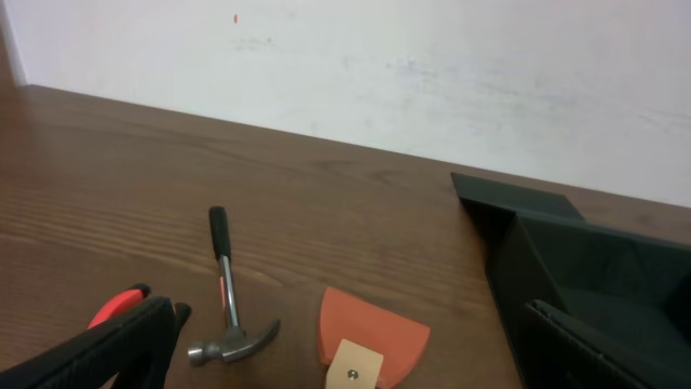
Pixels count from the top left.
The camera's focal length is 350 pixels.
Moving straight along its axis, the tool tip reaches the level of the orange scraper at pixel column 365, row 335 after 0.129 m.
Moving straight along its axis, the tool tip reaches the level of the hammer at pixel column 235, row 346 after 0.104 m.
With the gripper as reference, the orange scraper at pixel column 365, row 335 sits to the right.
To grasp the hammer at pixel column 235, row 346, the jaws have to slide left.
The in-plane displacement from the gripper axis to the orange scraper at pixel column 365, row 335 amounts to 0.014 m right and 0.149 m down.
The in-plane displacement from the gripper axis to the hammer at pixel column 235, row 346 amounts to 0.079 m left and 0.133 m down.
